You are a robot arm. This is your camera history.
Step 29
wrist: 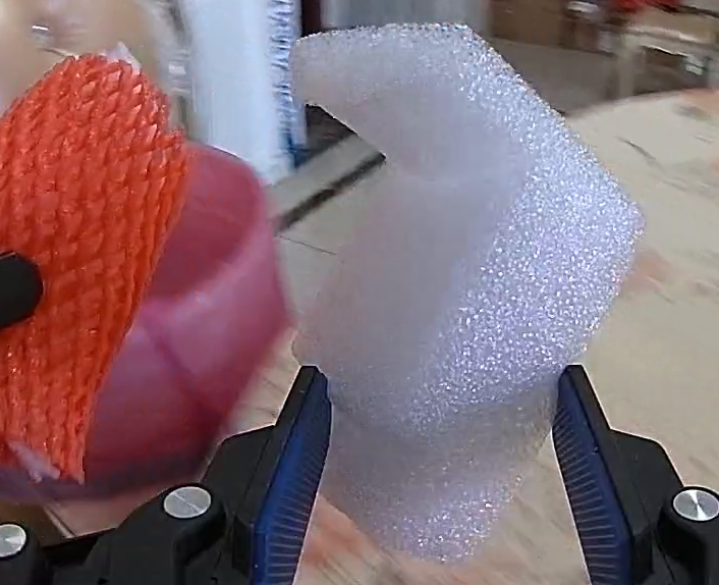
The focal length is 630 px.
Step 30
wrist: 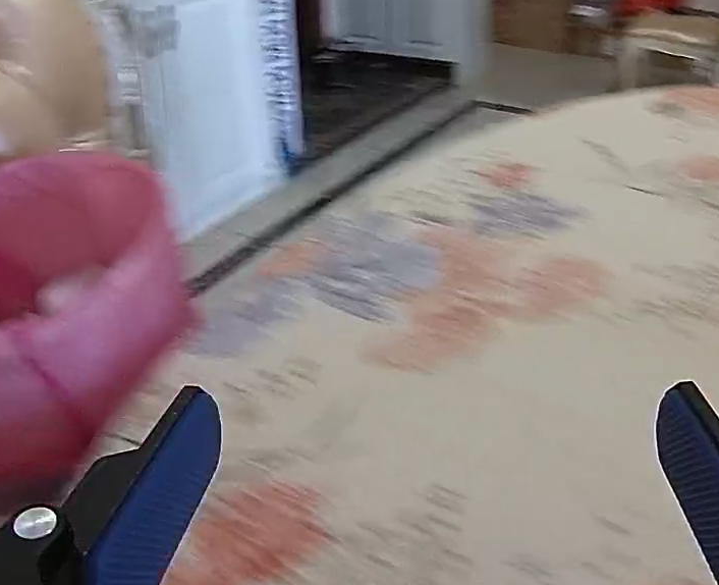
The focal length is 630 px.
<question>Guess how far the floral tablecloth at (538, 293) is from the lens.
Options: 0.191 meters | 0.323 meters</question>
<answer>0.323 meters</answer>
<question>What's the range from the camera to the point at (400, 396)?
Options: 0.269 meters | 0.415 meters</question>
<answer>0.269 meters</answer>
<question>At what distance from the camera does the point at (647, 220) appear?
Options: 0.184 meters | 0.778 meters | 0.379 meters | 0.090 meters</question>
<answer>0.379 meters</answer>
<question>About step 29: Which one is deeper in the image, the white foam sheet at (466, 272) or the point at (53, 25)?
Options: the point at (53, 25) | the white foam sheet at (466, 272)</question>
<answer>the point at (53, 25)</answer>
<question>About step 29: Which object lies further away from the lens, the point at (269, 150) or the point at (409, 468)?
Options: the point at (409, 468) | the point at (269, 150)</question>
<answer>the point at (269, 150)</answer>
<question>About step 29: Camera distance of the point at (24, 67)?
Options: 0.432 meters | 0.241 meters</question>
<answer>0.432 meters</answer>
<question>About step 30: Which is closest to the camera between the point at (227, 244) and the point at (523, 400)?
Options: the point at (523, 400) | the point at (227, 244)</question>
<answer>the point at (523, 400)</answer>
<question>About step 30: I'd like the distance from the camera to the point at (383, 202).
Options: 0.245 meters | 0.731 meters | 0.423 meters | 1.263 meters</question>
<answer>0.423 meters</answer>
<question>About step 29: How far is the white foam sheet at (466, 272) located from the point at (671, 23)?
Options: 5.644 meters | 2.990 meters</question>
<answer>2.990 meters</answer>
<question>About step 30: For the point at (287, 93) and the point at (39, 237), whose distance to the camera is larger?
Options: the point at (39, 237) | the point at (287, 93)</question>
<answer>the point at (287, 93)</answer>
